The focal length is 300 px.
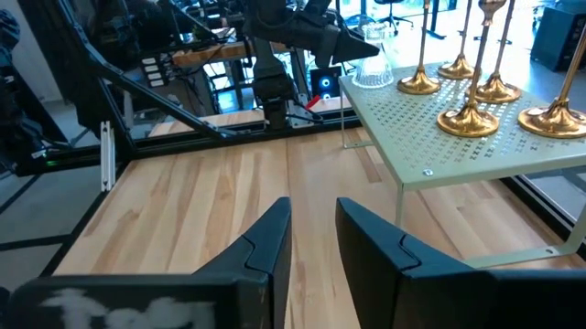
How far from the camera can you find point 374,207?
0.476m

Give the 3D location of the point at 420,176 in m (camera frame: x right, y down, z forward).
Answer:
(0.128, 0.014, 0.293)

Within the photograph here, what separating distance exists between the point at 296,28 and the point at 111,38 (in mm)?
1509

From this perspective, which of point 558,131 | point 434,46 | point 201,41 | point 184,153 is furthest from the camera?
point 434,46

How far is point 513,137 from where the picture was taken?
327mm

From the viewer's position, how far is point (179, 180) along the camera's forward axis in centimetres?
61.5

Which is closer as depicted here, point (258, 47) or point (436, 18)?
point (258, 47)

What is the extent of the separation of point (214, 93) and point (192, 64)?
0.325 m

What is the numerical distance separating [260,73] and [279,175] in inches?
8.55

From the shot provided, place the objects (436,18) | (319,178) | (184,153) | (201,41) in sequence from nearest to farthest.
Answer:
(319,178), (184,153), (201,41), (436,18)

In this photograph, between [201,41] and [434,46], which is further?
[434,46]

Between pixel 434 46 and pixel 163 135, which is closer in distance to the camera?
pixel 163 135

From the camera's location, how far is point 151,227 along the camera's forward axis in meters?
0.508

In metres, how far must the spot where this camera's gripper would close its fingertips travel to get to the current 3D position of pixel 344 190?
0.420

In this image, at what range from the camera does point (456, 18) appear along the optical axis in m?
3.797

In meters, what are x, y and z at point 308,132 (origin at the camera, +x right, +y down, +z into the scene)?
(0.040, -0.070, 0.697)

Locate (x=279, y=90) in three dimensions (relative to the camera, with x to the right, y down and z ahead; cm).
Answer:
(-2.4, -15.2, 63.0)

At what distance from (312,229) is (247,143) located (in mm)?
319

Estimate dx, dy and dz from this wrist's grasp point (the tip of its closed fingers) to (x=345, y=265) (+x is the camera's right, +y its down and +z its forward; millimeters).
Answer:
(7, 14, -14)

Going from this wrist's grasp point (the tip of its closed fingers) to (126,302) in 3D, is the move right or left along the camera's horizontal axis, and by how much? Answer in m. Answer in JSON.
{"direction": "left", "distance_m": 0.029}

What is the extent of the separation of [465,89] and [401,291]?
47.2cm

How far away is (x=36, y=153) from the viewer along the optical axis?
705 millimetres

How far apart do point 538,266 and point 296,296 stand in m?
0.298

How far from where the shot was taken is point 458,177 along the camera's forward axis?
0.290 meters

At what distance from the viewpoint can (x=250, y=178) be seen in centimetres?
58.8

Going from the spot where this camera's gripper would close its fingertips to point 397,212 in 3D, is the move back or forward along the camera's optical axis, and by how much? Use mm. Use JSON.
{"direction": "forward", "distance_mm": 213}

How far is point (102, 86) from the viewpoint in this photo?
23.76 inches
